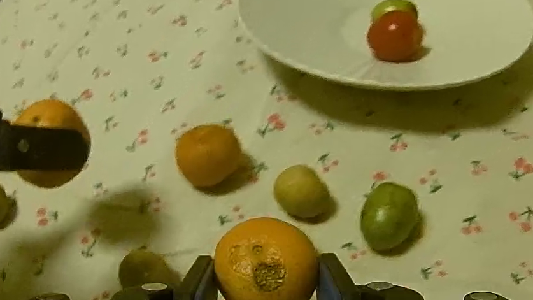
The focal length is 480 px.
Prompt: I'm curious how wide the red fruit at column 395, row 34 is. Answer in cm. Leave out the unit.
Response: 3.7

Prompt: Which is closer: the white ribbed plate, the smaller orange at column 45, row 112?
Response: smaller orange

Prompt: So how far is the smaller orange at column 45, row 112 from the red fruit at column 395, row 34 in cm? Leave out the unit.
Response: 22.0

